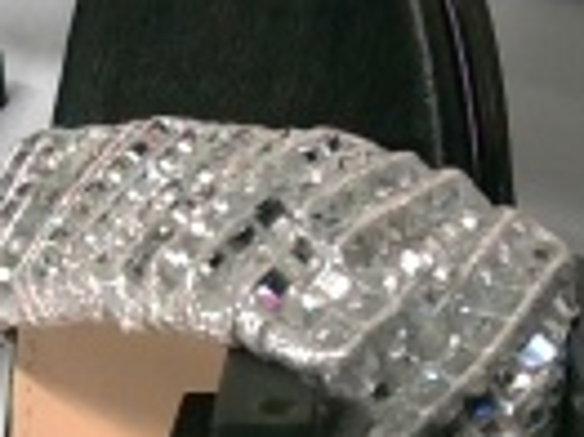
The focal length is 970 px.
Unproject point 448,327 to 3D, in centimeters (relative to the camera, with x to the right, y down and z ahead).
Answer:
(1.4, 1.0, 8.5)

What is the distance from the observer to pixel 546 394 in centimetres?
8.6

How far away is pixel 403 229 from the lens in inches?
3.46

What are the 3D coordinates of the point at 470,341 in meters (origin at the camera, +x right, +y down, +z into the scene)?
(0.016, 0.011, 0.084)

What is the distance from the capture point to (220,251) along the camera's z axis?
0.288 feet

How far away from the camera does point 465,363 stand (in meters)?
0.083

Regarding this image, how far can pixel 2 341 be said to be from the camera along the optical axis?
0.828 ft

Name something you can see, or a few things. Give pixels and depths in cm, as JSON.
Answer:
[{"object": "glittering rhinestone strap", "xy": [296, 269], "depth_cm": 8.5}]

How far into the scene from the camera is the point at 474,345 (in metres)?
0.084

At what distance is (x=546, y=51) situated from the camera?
186 millimetres

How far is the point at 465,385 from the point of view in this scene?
82mm
